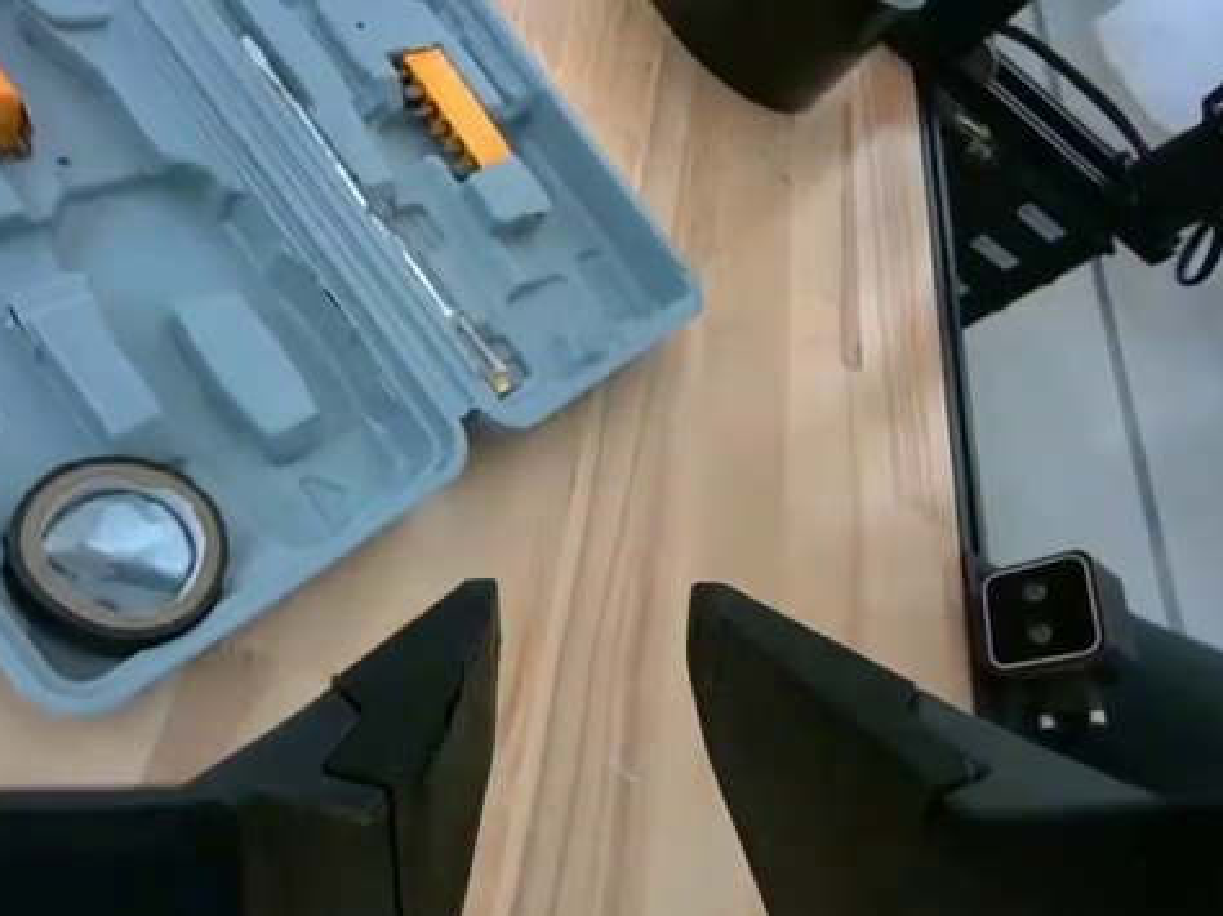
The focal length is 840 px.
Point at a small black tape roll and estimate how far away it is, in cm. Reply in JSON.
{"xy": [117, 630], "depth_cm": 17.5}
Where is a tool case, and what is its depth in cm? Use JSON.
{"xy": [169, 292], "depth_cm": 22.0}
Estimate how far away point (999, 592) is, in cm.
34.5
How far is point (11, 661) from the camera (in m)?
0.16
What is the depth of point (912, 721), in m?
0.07
